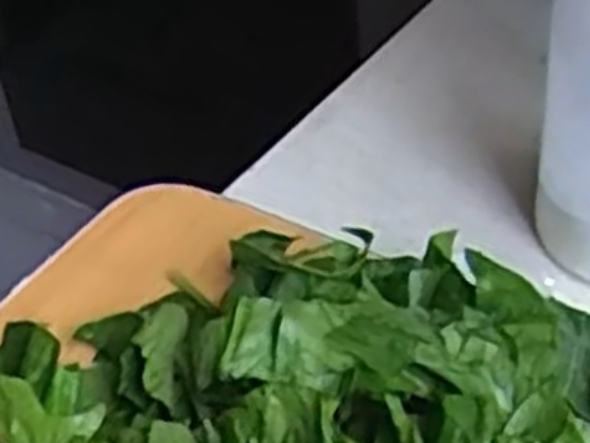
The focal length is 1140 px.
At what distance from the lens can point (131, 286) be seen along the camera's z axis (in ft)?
1.443

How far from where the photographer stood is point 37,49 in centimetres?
157.9

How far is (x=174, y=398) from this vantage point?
1.202 feet

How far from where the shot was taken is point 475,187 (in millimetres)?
486

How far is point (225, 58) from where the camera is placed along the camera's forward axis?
1.433 metres

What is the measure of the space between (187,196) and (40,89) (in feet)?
3.914

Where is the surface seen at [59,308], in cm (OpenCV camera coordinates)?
(-8.8, 3.3, 43.2)

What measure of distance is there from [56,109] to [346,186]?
1183 mm

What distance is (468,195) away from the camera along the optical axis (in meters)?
0.485

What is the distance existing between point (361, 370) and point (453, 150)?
190 millimetres

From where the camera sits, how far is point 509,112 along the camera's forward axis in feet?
1.675

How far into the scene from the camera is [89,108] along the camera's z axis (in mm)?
1599

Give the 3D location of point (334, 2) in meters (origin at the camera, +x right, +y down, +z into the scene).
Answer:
(0.044, -0.241, 1.254)

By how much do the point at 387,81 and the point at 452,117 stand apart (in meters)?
0.051

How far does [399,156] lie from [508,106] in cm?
5.6

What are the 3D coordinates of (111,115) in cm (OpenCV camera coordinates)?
(-25.2, -14.6, 159.3)

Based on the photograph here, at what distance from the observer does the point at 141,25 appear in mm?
1467
